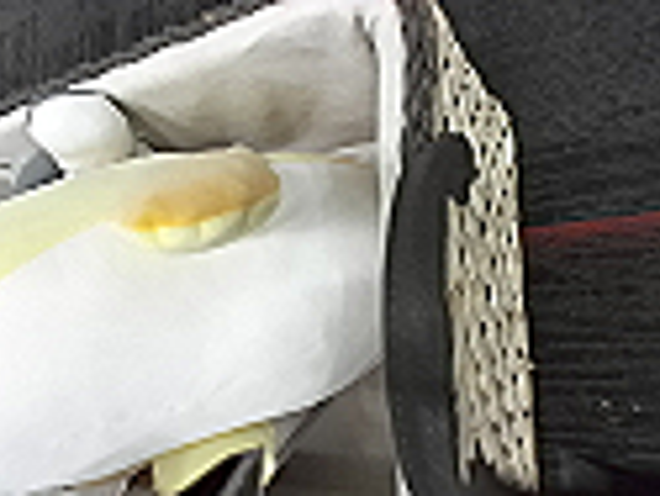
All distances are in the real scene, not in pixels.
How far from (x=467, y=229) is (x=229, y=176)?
0.356 feet

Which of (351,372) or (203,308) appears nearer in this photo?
(203,308)

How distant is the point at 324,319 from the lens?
0.655ft

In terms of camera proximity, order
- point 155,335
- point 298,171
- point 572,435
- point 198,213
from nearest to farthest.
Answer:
point 198,213, point 155,335, point 298,171, point 572,435

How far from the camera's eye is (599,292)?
0.27 meters

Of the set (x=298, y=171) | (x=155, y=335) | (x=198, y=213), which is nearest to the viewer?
(x=198, y=213)

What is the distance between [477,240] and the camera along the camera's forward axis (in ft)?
0.70

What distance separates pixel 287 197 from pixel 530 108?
0.651 feet

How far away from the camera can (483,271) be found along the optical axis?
0.709 ft

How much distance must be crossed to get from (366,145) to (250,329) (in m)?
0.19

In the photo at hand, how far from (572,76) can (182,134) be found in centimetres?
25.3

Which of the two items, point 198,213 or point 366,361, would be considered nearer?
point 198,213

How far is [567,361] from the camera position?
0.916 feet

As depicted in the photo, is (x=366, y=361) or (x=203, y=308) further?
(x=366, y=361)

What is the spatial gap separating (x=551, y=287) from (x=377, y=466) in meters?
0.17

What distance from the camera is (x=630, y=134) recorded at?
0.895ft

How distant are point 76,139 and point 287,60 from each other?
119 millimetres

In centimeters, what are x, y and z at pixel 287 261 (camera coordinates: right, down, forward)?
(-1.7, 0.5, 19.0)

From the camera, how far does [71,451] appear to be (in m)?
0.17

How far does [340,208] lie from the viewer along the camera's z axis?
21.0cm

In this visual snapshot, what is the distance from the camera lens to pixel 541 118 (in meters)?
0.30

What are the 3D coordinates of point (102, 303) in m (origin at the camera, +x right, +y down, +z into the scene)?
(-0.079, 0.019, 0.163)

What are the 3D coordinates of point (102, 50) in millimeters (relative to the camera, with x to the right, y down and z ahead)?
(-268, -235, 552)
